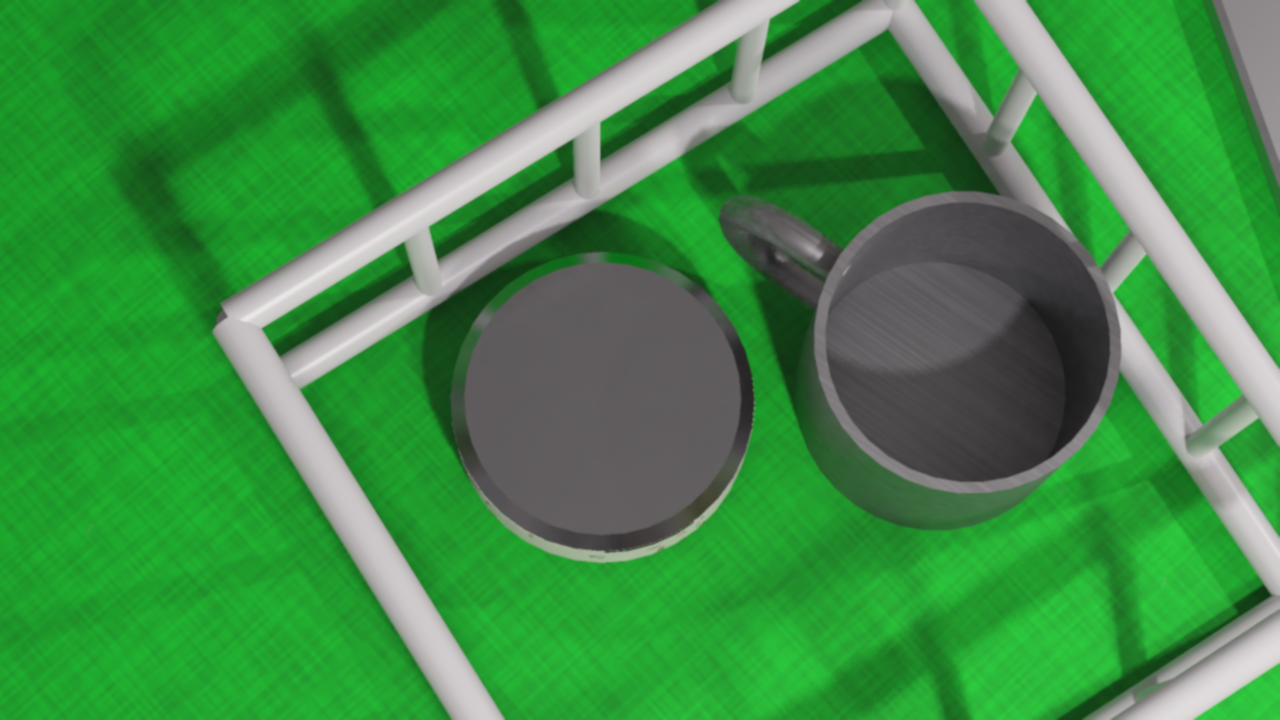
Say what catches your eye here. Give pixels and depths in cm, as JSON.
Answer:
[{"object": "mug", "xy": [940, 350], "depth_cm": 80.8}]

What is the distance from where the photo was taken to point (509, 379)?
0.772m

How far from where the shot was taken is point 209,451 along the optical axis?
80.3 centimetres

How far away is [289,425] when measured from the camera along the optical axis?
0.701 meters

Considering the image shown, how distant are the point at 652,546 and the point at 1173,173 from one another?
19.4 cm

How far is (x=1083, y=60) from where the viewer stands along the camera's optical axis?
829 mm

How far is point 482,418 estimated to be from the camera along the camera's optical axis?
770 mm

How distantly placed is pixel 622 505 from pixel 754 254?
0.082 m

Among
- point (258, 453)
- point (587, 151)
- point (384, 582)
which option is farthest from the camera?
point (258, 453)

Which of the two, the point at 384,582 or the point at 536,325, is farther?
the point at 536,325

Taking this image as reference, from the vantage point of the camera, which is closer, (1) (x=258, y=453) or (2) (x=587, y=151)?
(2) (x=587, y=151)

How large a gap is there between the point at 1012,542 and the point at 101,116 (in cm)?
29.5

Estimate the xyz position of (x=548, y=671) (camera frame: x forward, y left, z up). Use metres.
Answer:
(0.792, 0.026, -0.089)

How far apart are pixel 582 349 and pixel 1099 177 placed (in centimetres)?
15.2

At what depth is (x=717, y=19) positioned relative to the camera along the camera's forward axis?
72.3 cm

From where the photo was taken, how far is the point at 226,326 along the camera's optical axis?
70.6cm

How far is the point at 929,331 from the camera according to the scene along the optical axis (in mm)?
809

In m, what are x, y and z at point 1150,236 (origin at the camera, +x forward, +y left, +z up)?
(0.715, -0.132, 0.032)
